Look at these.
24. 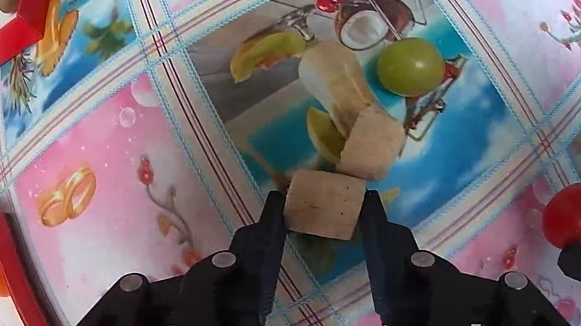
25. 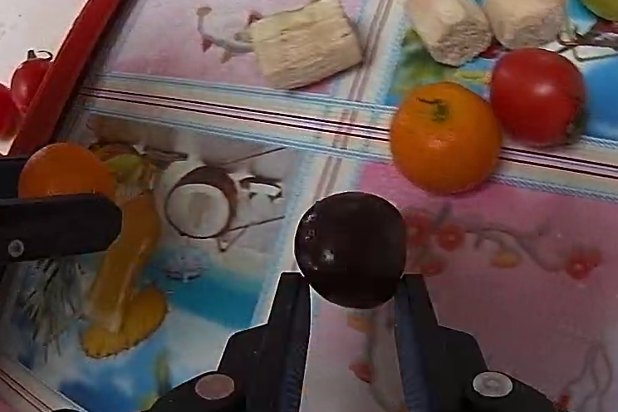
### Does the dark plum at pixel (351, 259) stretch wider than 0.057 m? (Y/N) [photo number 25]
N.

